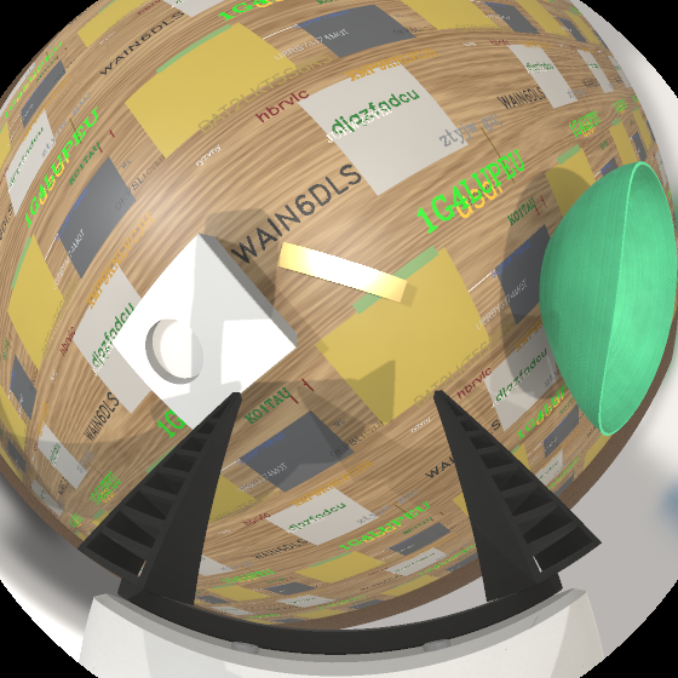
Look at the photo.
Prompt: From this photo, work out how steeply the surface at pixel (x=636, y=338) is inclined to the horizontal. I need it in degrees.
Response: 67 deg

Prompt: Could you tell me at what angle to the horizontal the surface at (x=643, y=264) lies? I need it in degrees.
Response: 65 deg

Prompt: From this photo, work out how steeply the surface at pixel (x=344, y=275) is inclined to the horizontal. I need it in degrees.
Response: 0 deg

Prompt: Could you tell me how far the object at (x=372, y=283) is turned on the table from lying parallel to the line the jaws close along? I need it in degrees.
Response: 18 deg

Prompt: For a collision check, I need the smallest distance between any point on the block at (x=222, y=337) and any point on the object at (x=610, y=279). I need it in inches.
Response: 6 inches

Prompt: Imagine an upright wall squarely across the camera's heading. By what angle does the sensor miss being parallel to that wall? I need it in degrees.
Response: 71 deg

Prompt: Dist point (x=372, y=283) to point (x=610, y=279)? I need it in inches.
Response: 5 inches

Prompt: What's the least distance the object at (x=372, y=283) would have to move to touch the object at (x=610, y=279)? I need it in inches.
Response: 4 inches

